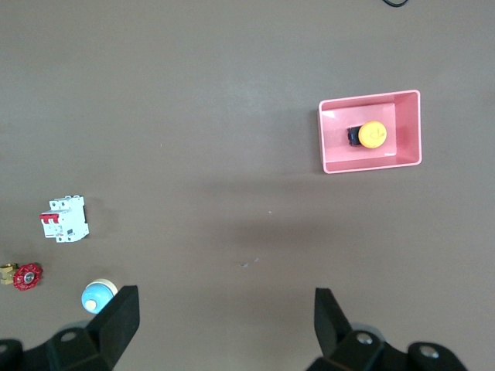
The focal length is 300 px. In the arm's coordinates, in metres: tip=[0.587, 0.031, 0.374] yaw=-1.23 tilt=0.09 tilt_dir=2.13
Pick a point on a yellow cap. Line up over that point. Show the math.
Yellow cap: pixel (372, 134)
Going straight down, the gripper lands at: (259, 191)
Offset right in the picture ≈ 0.168 m
Offset up in the picture ≈ 0.095 m
Picture right, in the arm's axes = (cos(yaw), sin(yaw)) = (cos(-1.23), sin(-1.23)) = (0.334, -0.942)
Picture up, in the arm's axes = (-sin(yaw), cos(yaw)) = (0.942, 0.334)
Move = offset right · picture right + offset up · picture up = 0.168 · (0.334, -0.942) + 0.095 · (0.942, 0.334) = (0.146, -0.127) m
Target = tip + move = (0.587, 0.031) + (0.146, -0.127) = (0.733, -0.096) m
Distance to move = √(0.146² + (-0.127)²) = 0.194 m
Lined up before moving (within 0.02 m)? 0.194 ≥ 0.02, so no
